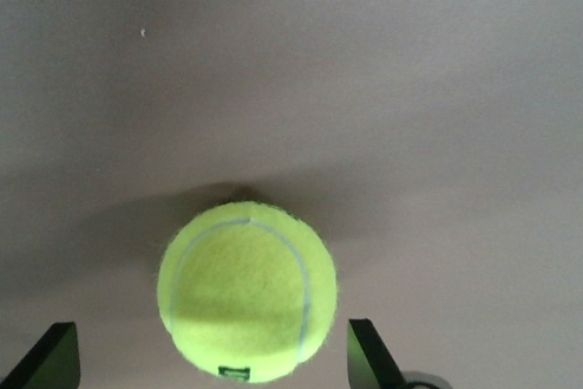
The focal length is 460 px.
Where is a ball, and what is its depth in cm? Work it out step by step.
Position in the image: (247, 281)
Endpoints: (160, 272), (335, 310)
Size in the image = √((335 - 160)² + (310 - 272)²) = 179 px
Physical size ≈ 6.1 cm
Depth = focal length × physical size / size in the image = 460 × 6.1 / 179 = 15.7 cm
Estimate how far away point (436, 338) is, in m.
0.24
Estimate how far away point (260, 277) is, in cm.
14.4
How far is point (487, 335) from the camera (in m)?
0.24
